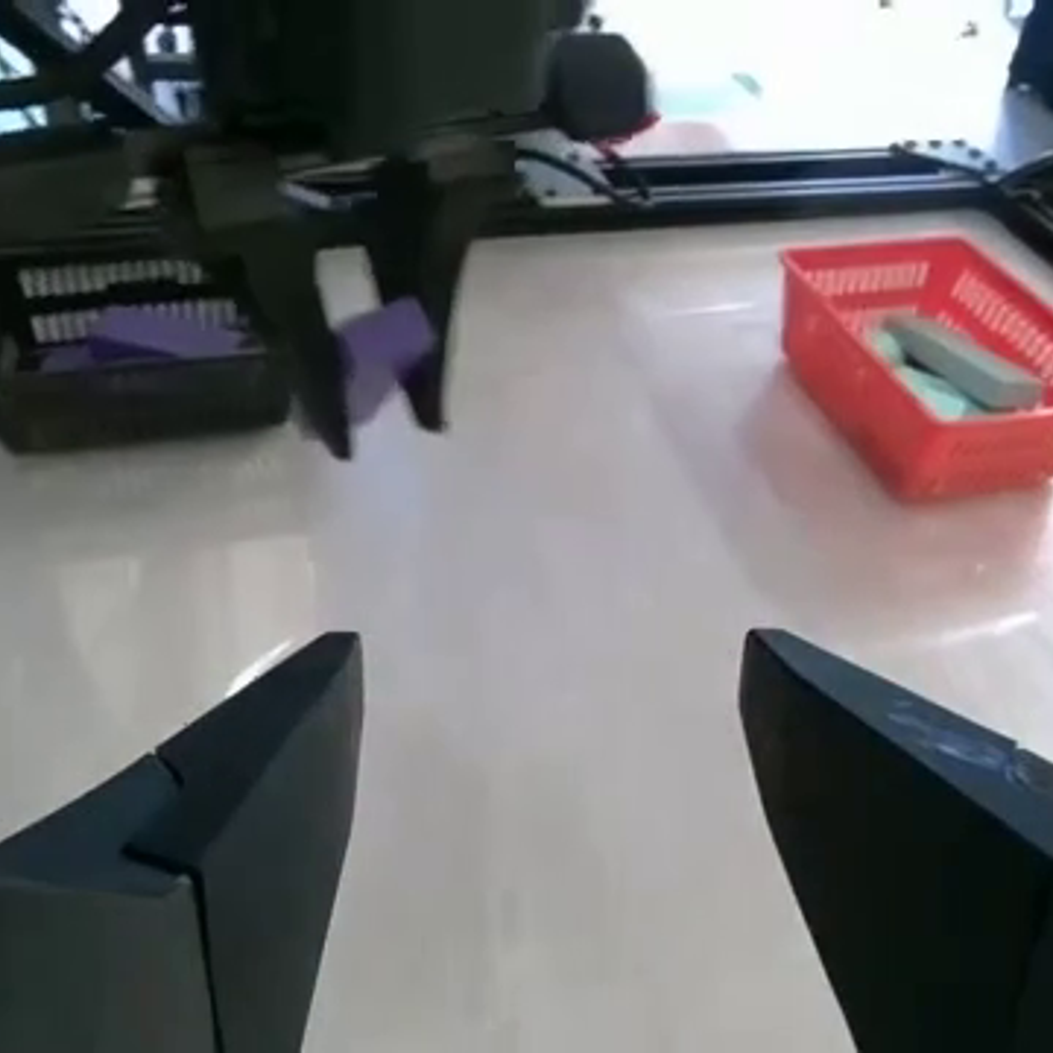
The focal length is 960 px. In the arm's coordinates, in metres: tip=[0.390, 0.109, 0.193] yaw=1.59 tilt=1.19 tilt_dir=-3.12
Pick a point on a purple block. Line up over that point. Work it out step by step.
Purple block: at (384, 337)
Where the gripper would land: below the picture
Error right in the picture ≈ -0.038 m
Error up in the picture ≈ 0.152 m
Picture right, in the arm's axes = (cos(yaw), sin(yaw)) = (cos(1.59), sin(1.59)) = (-0.019, 1.000)
Picture up, in the arm's axes = (-sin(yaw), cos(yaw)) = (-1.000, -0.019)
Move = error right * picture right + error up * picture up = -0.038 * (-0.019, 1.000) + 0.152 * (-1.000, -0.019) = (-0.151, -0.041) m
Target = tip + move = (0.390, 0.109) + (-0.151, -0.041) = (0.239, 0.068) m
Distance to move = sqrt((-0.151)^2 + (-0.041)^2) = 0.156 m
Lined up to begin with (within 0.02 m)? 0.156 >= 0.02, so no
